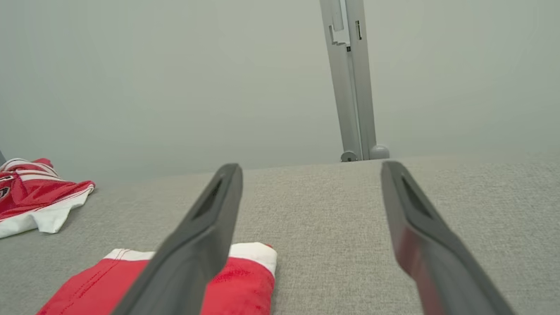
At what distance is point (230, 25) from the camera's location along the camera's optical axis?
0.679 meters

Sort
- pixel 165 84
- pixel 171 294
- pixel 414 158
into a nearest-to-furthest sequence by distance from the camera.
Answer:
1. pixel 171 294
2. pixel 414 158
3. pixel 165 84

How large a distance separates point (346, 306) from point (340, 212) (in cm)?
11.2

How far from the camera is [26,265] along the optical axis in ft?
1.268

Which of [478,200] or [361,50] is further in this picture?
[361,50]

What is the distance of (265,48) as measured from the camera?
2.241 ft

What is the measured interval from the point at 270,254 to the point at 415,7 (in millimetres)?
522

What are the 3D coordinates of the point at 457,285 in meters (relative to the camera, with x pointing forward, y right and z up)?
(0.066, 0.035, -0.025)

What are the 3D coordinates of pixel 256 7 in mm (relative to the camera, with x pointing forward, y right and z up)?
(650, -43, 284)

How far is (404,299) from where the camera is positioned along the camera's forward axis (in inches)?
9.59

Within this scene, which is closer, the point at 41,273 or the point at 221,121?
the point at 41,273

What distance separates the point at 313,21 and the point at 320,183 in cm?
36.6

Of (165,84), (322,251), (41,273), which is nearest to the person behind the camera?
(322,251)

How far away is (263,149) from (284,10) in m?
0.302

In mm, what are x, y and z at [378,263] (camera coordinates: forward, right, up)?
(276, 79, -85)

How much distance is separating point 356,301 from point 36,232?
0.413 metres

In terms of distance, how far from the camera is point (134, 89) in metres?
0.800

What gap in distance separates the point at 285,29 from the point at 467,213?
48.5 centimetres

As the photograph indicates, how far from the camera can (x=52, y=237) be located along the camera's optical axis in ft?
1.406

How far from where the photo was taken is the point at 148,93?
2.606 feet

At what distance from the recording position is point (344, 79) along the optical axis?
682 mm

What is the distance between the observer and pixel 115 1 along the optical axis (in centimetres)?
71.0
